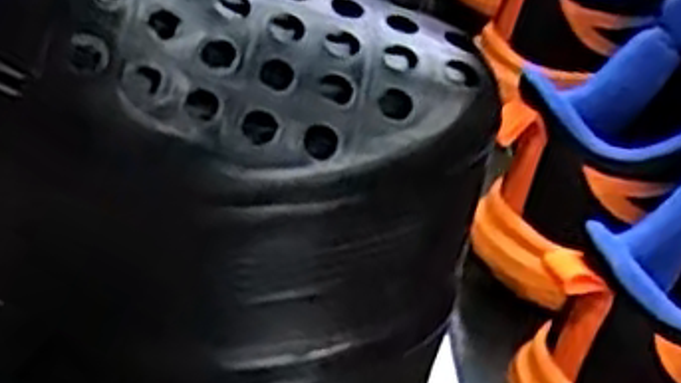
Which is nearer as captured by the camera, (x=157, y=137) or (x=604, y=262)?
(x=157, y=137)

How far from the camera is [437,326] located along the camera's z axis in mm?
380

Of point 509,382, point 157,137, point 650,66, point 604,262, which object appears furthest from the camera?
point 650,66

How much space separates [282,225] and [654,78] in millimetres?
341

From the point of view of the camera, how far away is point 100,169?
32.4 centimetres

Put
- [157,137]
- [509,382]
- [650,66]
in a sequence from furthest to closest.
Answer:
1. [650,66]
2. [509,382]
3. [157,137]

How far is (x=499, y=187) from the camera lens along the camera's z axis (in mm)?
591

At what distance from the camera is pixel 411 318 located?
36.2 centimetres

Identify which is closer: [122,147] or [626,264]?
[122,147]

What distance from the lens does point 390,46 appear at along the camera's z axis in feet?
1.115

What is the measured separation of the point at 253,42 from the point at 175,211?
54 millimetres

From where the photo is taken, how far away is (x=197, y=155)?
31.8 cm

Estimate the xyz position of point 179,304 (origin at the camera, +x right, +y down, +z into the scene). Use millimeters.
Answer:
(-49, 34, 346)

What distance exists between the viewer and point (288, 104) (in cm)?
32.1

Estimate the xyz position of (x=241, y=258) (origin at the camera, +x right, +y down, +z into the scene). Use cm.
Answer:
(-2.9, 2.0, 33.3)

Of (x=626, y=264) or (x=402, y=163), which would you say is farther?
(x=626, y=264)

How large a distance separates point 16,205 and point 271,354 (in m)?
0.092

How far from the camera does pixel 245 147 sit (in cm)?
31.9

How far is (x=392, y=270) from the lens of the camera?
1.127 feet

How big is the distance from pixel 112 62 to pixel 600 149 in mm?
291

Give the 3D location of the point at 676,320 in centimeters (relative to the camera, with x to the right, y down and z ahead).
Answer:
(13.0, 5.0, 45.6)

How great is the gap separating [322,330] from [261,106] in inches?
3.04

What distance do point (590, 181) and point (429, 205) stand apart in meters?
0.231
